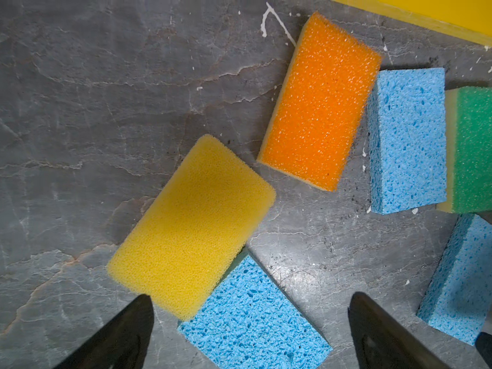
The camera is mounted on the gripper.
**Question:** How much left-right adjustment before the fingers are lined up with the thick yellow sponge at (x=192, y=225)? Answer in a sentence.
**Answer:** The side-to-side move that centers the gripper on the thick yellow sponge at (x=192, y=225) is 4.1 centimeters to the left.

**Question:** In the approach direction, what's the distance between the fingertips and the thick yellow sponge at (x=192, y=225)? Answer in a sentence.
**Answer:** The forward offset of the thick yellow sponge at (x=192, y=225) from the gripper's fingertips along the gripper's axis is 6.4 centimeters.

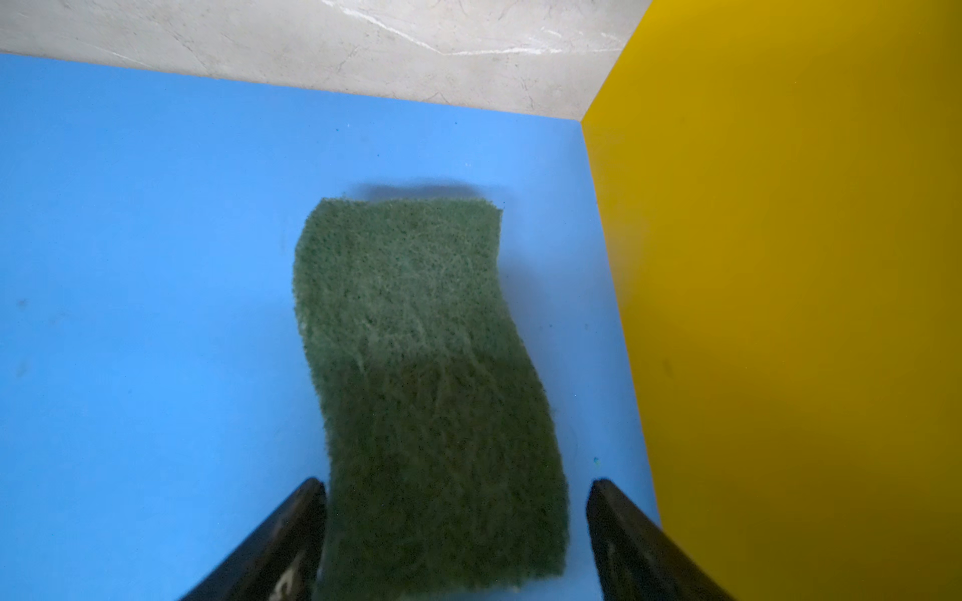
**Question:** How much left-right adjustment before the fingers are lined up with the blue board at (x=156, y=312)? Answer in a sentence.
**Answer:** The side-to-side move that centers the gripper on the blue board at (x=156, y=312) is 10.1 centimeters to the left.

**Question:** In the approach direction, what's the distance between the fingertips and the blue board at (x=156, y=312)? Answer in a sentence.
**Answer:** The forward offset of the blue board at (x=156, y=312) from the gripper's fingertips along the gripper's axis is 3.9 centimeters.

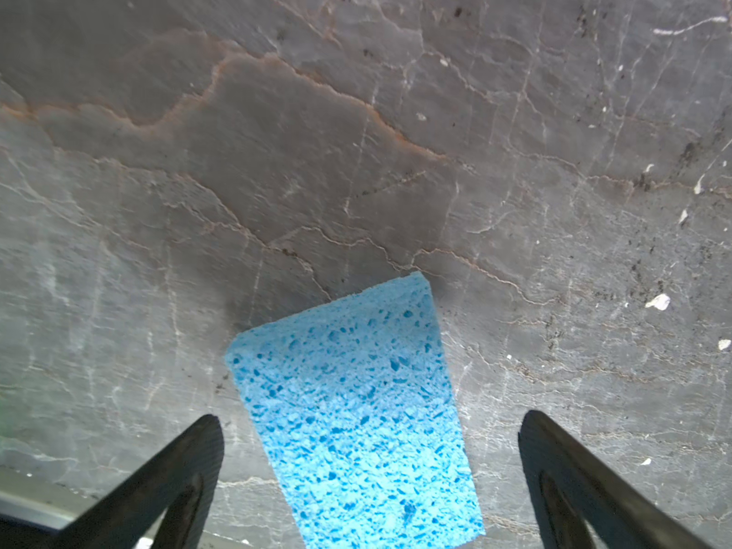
**Question:** How much left-right adjustment before the fingers are lined up with the sponge at (x=357, y=408)? Answer in a sentence.
**Answer:** The side-to-side move that centers the gripper on the sponge at (x=357, y=408) is 0.4 centimeters to the left.

**Question:** In the approach direction, what's the distance between the fingertips and the sponge at (x=357, y=408)? Answer in a sentence.
**Answer:** The forward offset of the sponge at (x=357, y=408) from the gripper's fingertips along the gripper's axis is 2.0 centimeters.

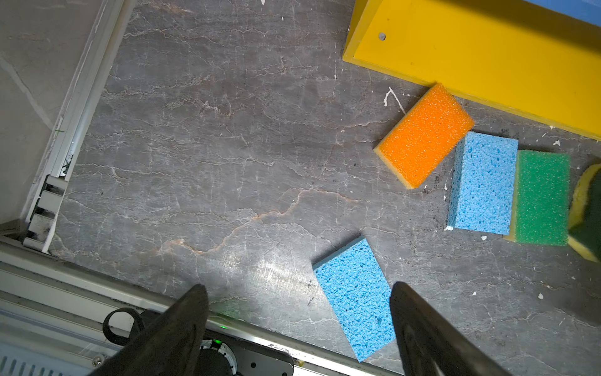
**Question:** How much left-right adjustment before the fingers are lined up with the loose light blue sponge at (x=354, y=299)? Answer in a sentence.
**Answer:** The side-to-side move that centers the gripper on the loose light blue sponge at (x=354, y=299) is 6.9 centimeters to the right.

**Question:** In the approach direction, what's the distance between the fingertips and the loose light blue sponge at (x=354, y=299)? Answer in a sentence.
**Answer:** The forward offset of the loose light blue sponge at (x=354, y=299) from the gripper's fingertips along the gripper's axis is 10.7 centimeters.

